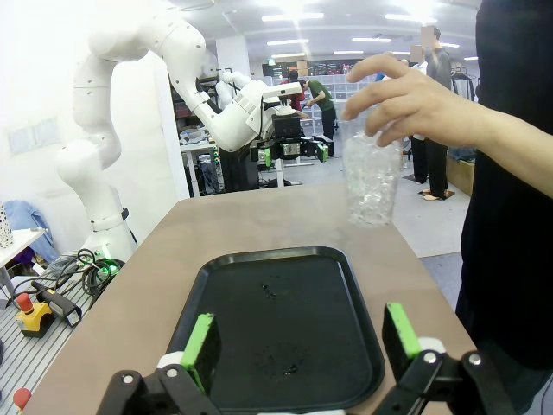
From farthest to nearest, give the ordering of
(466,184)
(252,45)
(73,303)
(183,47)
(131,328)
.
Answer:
(252,45) → (466,184) → (73,303) → (183,47) → (131,328)

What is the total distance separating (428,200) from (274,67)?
3927 mm

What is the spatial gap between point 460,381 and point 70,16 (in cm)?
242.2

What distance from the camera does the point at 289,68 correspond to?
5531 millimetres

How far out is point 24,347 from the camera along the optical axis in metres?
0.530

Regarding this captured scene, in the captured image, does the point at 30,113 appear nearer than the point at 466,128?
No

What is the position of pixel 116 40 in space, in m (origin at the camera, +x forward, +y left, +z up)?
(0.590, 0.360, 0.412)

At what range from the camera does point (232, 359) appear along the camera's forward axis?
0.349 metres

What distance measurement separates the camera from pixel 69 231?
216.0 cm

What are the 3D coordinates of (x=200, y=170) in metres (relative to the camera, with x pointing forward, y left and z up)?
(3.755, 0.858, 0.571)

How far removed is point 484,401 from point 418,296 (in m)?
0.361

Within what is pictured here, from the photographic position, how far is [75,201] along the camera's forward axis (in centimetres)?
206.0

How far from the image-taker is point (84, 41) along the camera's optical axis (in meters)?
1.568

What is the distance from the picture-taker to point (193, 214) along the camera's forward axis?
860 mm

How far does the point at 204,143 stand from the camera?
299.0 cm

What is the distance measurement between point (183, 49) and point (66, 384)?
2.103 feet

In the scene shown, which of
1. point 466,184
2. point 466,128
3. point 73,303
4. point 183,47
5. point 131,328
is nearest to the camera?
point 466,128

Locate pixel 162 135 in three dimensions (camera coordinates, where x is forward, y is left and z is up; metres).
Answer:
(1.798, 0.658, 0.500)

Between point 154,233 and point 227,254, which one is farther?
point 154,233

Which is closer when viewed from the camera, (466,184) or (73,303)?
(73,303)

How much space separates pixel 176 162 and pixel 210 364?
6.461ft

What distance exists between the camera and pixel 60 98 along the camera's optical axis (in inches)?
67.60

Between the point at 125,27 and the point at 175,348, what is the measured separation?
2.204ft
